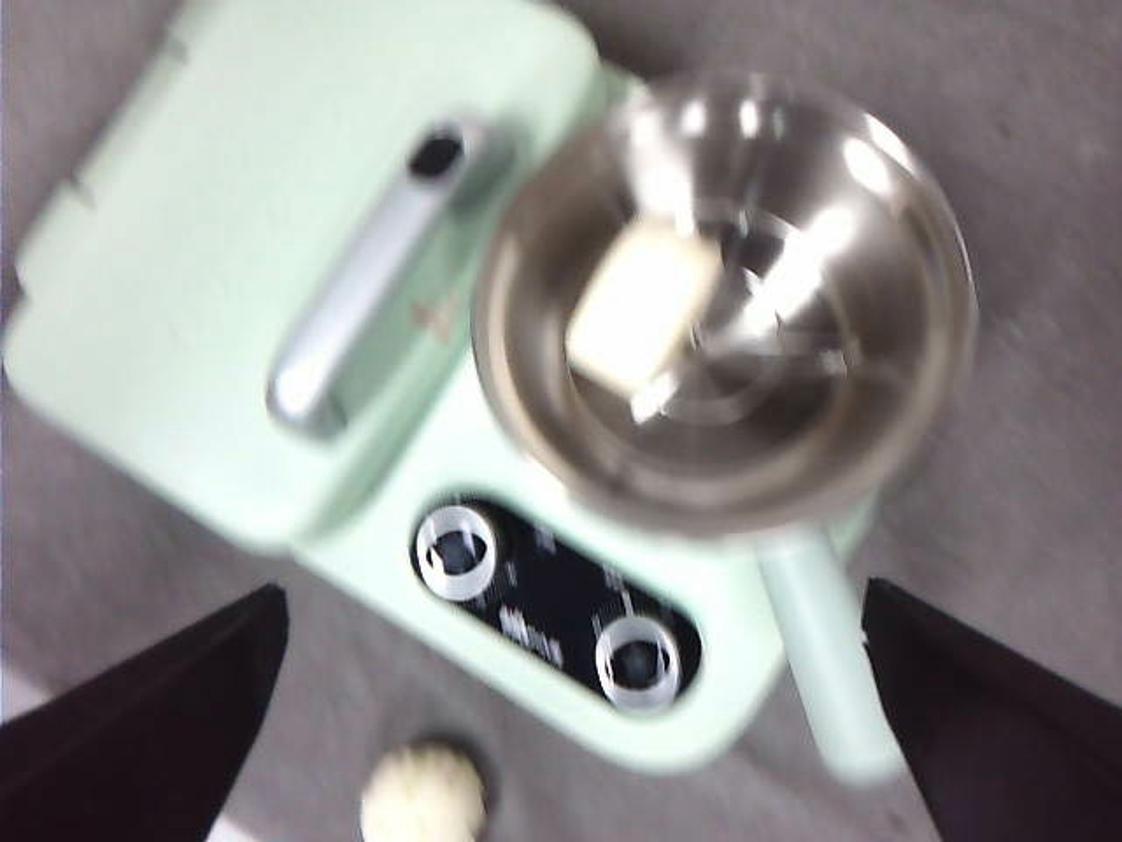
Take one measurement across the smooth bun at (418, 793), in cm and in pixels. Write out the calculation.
True size ≈ 5.5 cm
Endpoints: (363, 793), (482, 793)
Size in the image = 482 − 363 = 119 px
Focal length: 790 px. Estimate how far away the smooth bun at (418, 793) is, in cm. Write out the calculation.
Depth = focal length × true size / size in the image = 790 × 5.5 / 119 = 36.5 cm
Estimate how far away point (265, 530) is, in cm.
31.4
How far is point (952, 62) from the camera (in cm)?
38.7
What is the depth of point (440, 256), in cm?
30.2
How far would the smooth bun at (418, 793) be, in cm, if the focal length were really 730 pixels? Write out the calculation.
Depth = focal length × true size / size in the image = 730 × 5.5 / 119 = 33.7 cm
